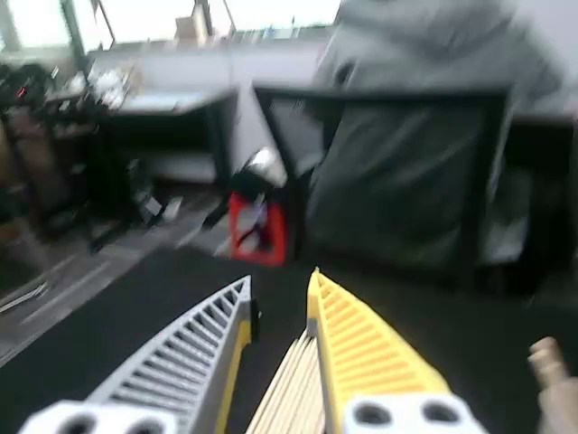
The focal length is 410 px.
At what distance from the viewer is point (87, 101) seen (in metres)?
2.089

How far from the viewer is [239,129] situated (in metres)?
2.487

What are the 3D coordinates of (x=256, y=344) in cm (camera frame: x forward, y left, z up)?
(44.9, 2.4, -14.5)

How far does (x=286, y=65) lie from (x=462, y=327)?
196.0 cm

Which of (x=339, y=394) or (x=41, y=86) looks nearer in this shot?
(x=339, y=394)

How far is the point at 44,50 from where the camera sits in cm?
267.9

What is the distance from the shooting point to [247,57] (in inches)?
88.74

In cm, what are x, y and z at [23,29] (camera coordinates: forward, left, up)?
(261.0, 162.5, 116.2)

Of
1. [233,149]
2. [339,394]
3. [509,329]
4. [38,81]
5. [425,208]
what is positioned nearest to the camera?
[339,394]

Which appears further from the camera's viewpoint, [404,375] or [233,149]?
[233,149]

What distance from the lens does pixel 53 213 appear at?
2.197m

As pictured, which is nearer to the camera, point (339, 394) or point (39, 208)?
point (339, 394)

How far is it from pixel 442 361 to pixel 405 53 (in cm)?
50.0

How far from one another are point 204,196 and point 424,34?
6.961ft

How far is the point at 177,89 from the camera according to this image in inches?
99.85

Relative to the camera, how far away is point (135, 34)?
99.39 inches

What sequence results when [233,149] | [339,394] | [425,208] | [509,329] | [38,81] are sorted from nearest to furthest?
[339,394]
[509,329]
[425,208]
[38,81]
[233,149]

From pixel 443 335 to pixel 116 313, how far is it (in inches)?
15.24

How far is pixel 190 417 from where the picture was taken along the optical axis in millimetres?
76

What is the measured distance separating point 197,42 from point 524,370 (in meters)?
2.347

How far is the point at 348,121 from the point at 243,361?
49.9cm

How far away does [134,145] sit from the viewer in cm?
246.4

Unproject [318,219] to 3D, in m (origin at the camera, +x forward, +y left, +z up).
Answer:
(0.896, -0.086, -0.016)
